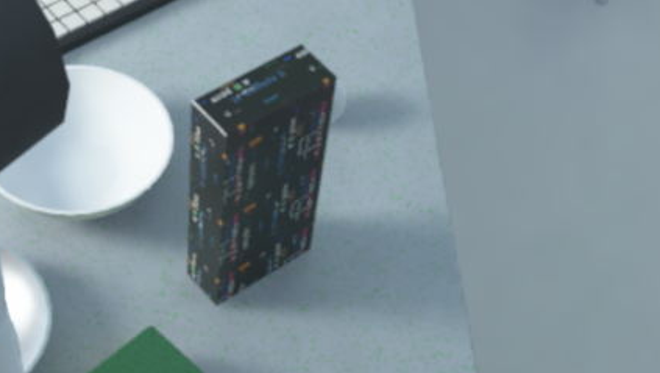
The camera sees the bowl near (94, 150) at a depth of 1057 millimetres.
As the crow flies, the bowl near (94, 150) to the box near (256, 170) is 231 millimetres.
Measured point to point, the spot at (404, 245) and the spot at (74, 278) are 266 millimetres apart.
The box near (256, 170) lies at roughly 879 millimetres from the camera.
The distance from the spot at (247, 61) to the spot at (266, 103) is 308 millimetres.
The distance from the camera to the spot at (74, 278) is 980 millimetres.
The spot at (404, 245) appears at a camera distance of 1034 millimetres.
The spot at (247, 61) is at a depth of 1146 millimetres.
